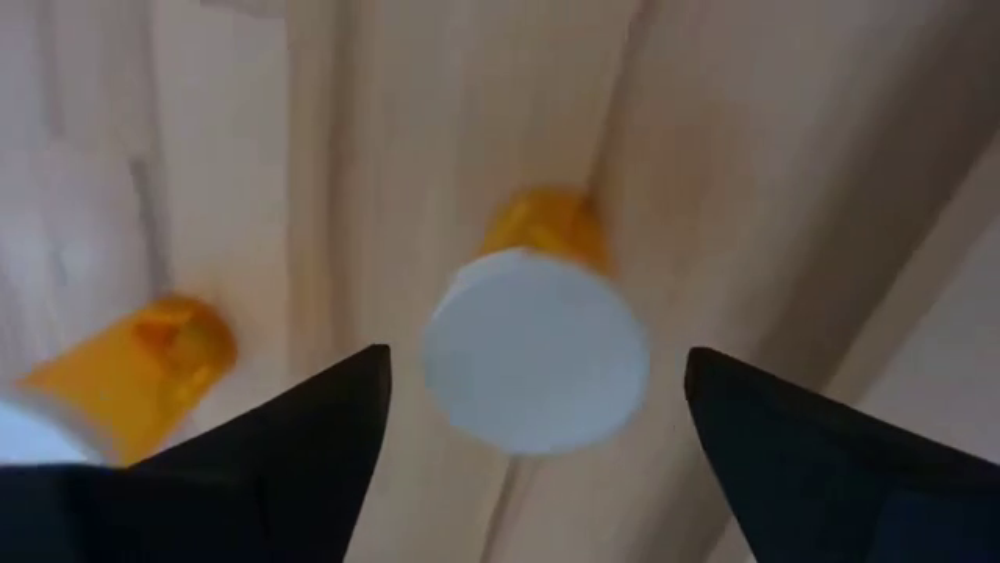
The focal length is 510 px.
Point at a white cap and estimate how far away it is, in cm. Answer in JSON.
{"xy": [536, 372], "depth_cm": 10.1}
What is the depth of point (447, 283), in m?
0.171
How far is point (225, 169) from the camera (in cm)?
16.4
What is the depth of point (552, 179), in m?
0.152
